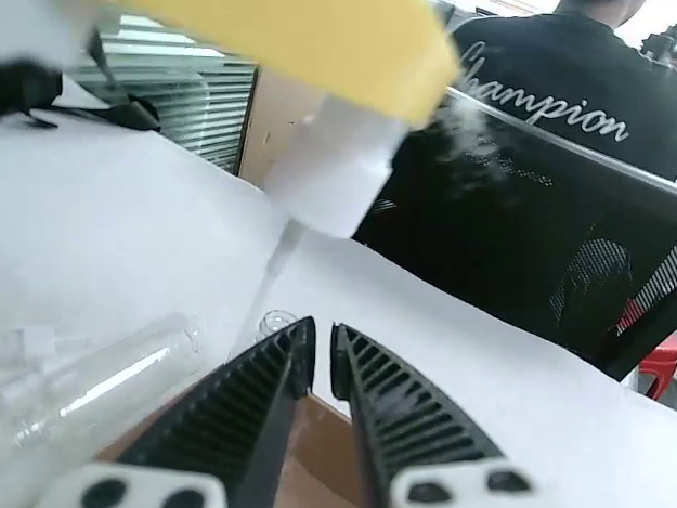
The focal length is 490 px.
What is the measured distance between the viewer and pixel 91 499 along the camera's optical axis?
0.068 meters

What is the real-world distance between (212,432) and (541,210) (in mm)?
473

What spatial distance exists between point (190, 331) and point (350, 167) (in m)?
0.299

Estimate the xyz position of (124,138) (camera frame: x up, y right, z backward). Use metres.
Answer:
(0.143, -0.264, -0.611)

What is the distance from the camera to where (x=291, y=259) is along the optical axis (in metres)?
0.490

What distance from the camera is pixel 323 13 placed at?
6.8 cm

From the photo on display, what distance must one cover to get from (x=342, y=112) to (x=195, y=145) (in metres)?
1.225

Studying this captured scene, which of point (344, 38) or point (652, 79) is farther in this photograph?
point (652, 79)

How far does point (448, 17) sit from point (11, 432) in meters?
2.290

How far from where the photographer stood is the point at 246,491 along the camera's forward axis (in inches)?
3.19

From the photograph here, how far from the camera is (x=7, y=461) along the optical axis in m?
0.251

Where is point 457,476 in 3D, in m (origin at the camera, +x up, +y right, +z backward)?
(-0.034, 0.018, -0.075)

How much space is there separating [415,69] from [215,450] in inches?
2.84

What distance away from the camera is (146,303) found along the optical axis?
378 millimetres

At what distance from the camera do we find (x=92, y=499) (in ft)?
0.222

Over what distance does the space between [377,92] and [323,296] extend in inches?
14.98

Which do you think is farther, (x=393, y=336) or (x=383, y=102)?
(x=393, y=336)

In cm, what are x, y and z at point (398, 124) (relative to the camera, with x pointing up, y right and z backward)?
(2.5, 1.2, -9.5)

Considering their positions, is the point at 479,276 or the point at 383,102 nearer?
the point at 383,102

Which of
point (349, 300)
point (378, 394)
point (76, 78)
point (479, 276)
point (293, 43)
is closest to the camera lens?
point (293, 43)

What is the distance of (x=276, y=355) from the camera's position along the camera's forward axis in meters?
0.119

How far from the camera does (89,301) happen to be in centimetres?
36.3

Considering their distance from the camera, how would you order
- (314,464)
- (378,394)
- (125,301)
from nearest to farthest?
(378,394)
(314,464)
(125,301)
